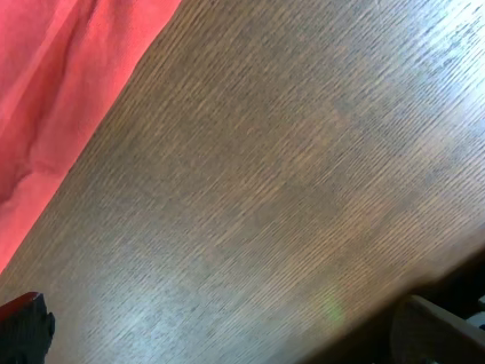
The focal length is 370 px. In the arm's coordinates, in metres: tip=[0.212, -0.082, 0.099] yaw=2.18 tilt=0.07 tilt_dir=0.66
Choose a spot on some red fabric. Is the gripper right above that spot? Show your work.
Red fabric: at (1, 52)
Where the gripper would land: (221, 143)
Error right in the image ≈ -0.091 m
Error up in the image ≈ 0.048 m
Image right, in the arm's axes = (cos(yaw), sin(yaw)) = (cos(2.18), sin(2.18)) = (-0.572, 0.820)
Image up, in the arm's axes = (-sin(yaw), cos(yaw)) = (-0.820, -0.572)
Move = error right × image right + error up × image up = -0.091 × (-0.572, 0.820) + 0.048 × (-0.820, -0.572) = (0.013, -0.102) m
New position = tip + move = (0.212, -0.082) + (0.013, -0.102) = (0.225, -0.184) m
Length of the move = √(0.013² + (-0.102)²) = 0.103 m
Lined up (within 0.02 m)? 0.103 ≥ 0.02, so no
